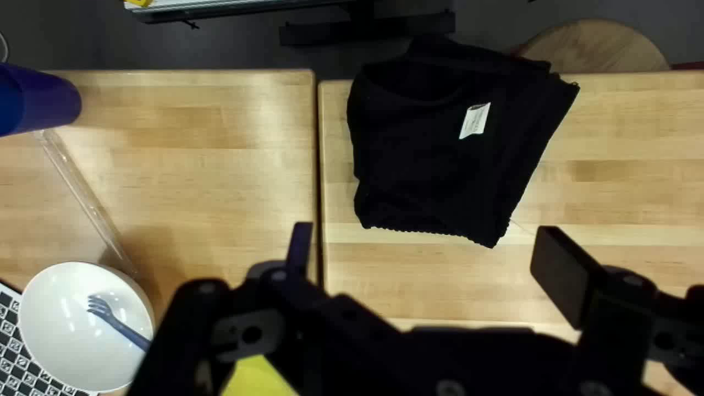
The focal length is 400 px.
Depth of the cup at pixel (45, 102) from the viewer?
The cup at pixel (45, 102) sits about 45.6 centimeters away.
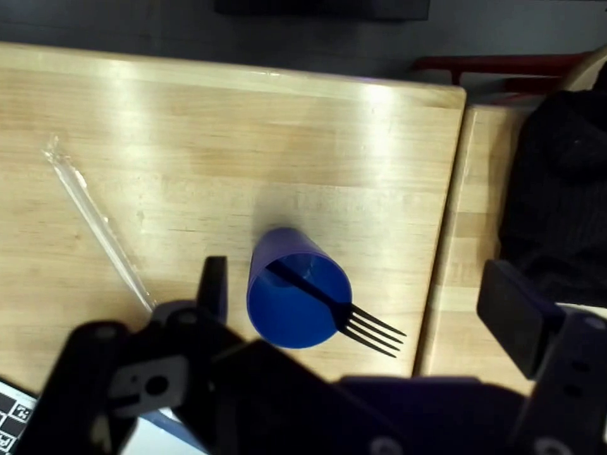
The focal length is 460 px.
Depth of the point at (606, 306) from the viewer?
The point at (606, 306) sits about 46.9 centimeters away.
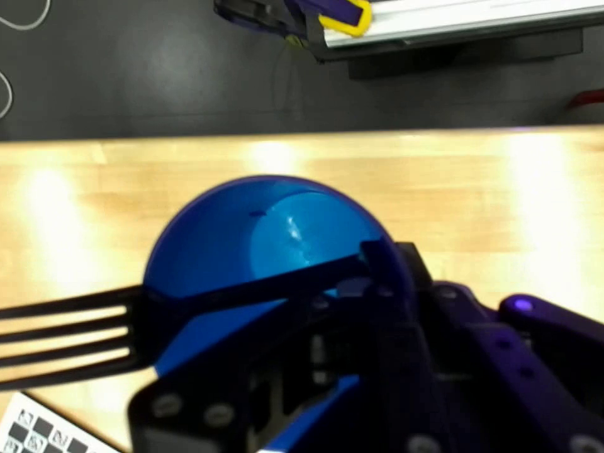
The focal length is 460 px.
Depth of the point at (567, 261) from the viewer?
The point at (567, 261) sits about 35.8 centimeters away.
